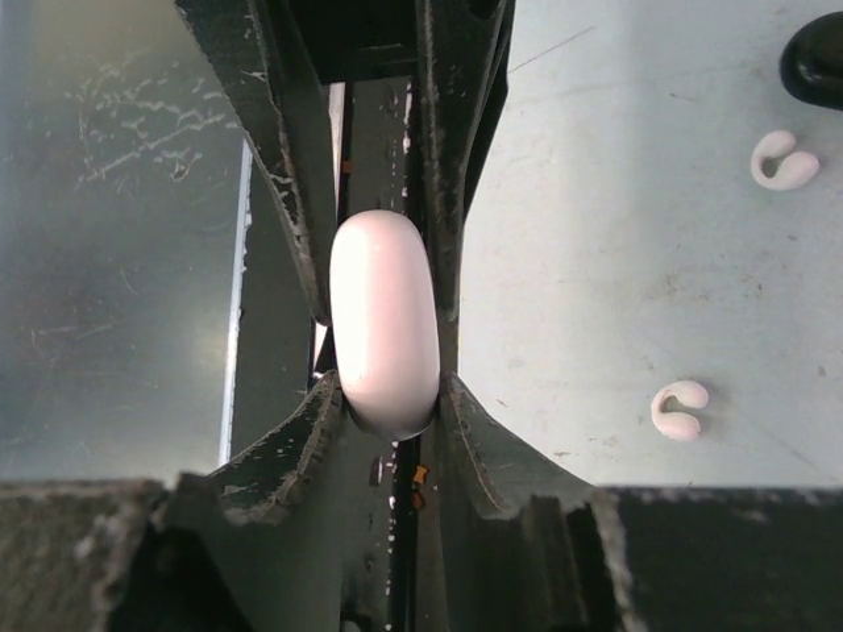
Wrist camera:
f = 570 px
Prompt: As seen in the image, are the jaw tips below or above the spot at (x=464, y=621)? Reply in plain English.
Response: The jaw tips appear above the spot at (x=464, y=621) in the image.

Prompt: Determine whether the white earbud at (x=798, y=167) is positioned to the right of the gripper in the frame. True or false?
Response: True

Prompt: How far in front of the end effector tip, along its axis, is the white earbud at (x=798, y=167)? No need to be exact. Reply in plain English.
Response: Along where the gripper points, the separation between its tips and the white earbud at (x=798, y=167) is 5 inches.

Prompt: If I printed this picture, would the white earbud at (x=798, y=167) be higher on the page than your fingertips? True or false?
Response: True.

